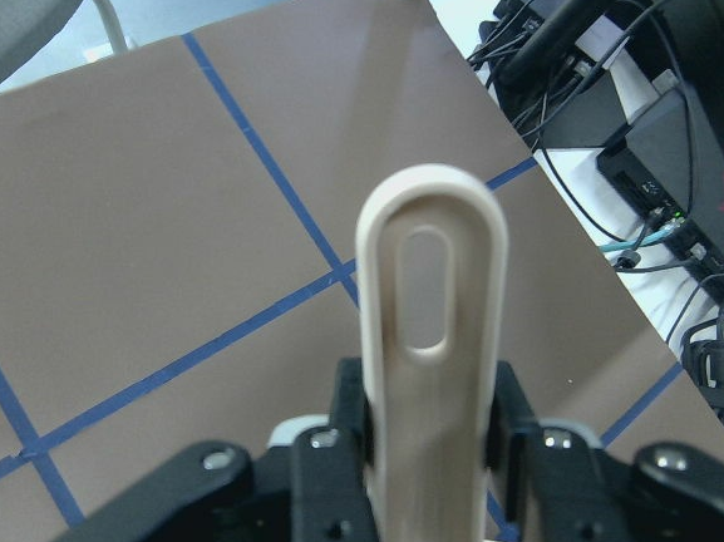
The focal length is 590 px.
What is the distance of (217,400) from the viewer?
0.405 m

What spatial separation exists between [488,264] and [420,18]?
0.473m

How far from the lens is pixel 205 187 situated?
44.9cm

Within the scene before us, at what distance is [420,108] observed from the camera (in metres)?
0.523

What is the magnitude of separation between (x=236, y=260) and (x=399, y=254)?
32.0 centimetres

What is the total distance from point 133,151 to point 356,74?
0.198 meters

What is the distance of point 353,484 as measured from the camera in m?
0.090

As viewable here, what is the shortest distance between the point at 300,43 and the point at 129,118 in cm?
15.7

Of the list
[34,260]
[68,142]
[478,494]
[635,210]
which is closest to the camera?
[478,494]

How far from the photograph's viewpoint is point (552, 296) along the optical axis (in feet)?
1.645

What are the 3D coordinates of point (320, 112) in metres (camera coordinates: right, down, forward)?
(-0.035, -0.133, 0.493)

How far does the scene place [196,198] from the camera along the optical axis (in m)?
0.444

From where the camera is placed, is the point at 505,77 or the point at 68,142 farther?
the point at 505,77

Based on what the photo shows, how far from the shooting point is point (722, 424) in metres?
0.504

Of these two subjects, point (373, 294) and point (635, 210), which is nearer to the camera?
point (373, 294)

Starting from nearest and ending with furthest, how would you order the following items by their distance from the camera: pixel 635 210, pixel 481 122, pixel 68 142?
pixel 68 142
pixel 481 122
pixel 635 210

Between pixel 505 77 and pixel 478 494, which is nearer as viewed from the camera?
pixel 478 494

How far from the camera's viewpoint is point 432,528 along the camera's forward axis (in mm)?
160

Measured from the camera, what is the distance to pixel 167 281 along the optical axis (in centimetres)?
42.0

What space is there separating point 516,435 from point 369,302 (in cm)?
4.2

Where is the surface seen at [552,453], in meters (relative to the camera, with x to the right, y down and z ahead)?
(0.035, 0.033, 0.106)

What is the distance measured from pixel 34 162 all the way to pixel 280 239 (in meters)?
0.179

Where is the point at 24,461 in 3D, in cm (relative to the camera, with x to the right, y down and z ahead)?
(-20.4, 11.5, 36.4)
